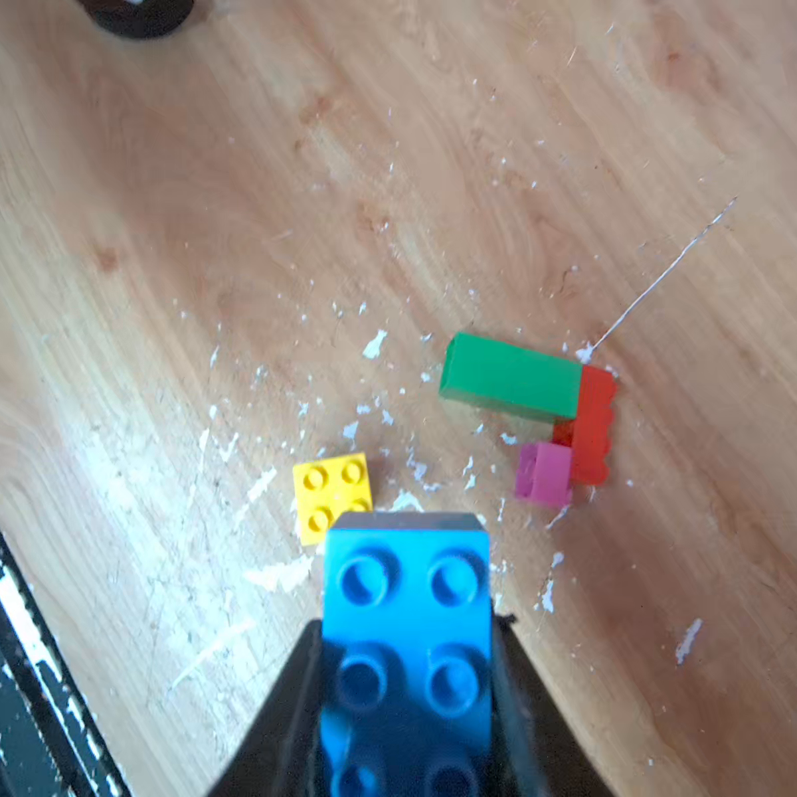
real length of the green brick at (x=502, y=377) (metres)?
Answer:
0.081 m
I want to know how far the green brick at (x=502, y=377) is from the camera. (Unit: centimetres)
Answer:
26.0 cm
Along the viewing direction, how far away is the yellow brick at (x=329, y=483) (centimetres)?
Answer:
23.6 cm
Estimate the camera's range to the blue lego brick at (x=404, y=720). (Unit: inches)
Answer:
3.2 in
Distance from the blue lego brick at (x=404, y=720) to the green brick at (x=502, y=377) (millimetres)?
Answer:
199 mm
